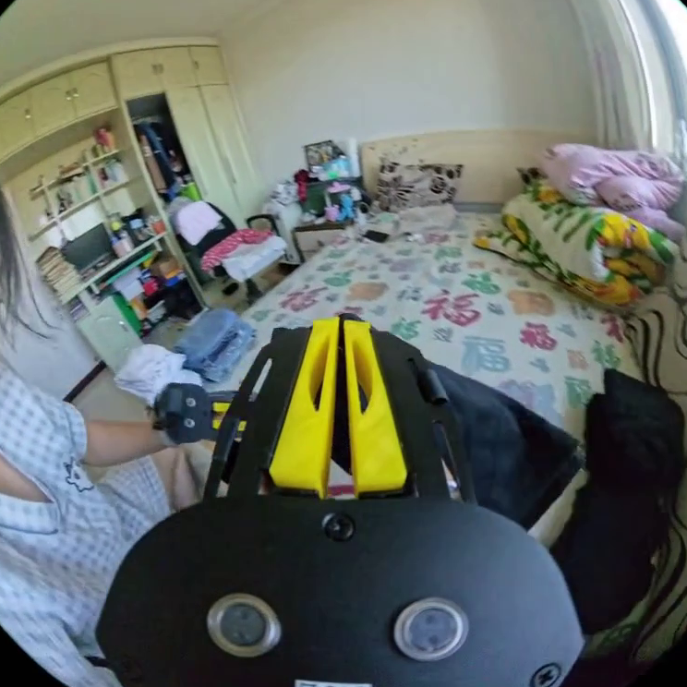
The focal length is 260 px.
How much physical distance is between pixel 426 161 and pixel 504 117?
0.741 metres

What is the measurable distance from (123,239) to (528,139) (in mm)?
3422

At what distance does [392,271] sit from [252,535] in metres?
1.300

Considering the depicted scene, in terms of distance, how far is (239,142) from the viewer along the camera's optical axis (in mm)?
2332

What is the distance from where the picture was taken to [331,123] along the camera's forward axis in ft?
6.339

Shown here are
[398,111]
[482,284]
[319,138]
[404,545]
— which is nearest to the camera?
[404,545]

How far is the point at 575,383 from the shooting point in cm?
56.0

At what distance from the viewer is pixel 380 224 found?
1.691 m

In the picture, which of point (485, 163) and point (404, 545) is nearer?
point (404, 545)

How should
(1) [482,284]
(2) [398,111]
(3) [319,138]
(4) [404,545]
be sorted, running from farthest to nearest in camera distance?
(3) [319,138] → (2) [398,111] → (1) [482,284] → (4) [404,545]

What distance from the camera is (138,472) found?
1.721 ft

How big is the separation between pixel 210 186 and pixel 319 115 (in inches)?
51.50

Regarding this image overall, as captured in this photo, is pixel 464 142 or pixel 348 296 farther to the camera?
pixel 464 142

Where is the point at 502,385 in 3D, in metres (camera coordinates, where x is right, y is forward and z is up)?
(0.430, 0.626, -0.118)

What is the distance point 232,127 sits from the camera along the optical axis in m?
2.183

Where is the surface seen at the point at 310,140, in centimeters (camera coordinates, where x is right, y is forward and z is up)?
(-34.2, 214.3, 203.5)

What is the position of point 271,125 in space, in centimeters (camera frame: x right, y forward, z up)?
(-81.1, 218.3, 237.1)

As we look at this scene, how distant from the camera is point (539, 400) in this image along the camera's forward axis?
0.562m

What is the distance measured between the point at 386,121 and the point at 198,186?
6.264 ft

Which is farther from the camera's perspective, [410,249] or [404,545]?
[410,249]

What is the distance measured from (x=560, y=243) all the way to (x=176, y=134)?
125.45 inches

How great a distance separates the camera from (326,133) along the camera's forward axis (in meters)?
2.024

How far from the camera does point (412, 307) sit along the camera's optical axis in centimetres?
98.3
